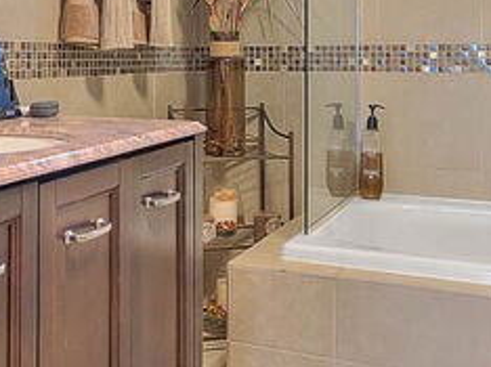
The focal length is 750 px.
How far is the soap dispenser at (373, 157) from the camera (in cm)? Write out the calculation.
Edge pixels: (371, 103), (371, 200)
Actual span ≈ 35.7 cm
Span in the image = 200 − 103 = 97 px
Distance = focal length × actual span ÷ span in the image = 750 × 35.7 ÷ 97 = 276.0 cm
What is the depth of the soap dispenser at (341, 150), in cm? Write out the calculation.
Edge pixels: (339, 101), (339, 198)
Actual span ≈ 34.1 cm
Span in the image = 198 − 101 = 97 px
Distance = focal length × actual span ÷ span in the image = 750 × 34.1 ÷ 97 = 263.7 cm
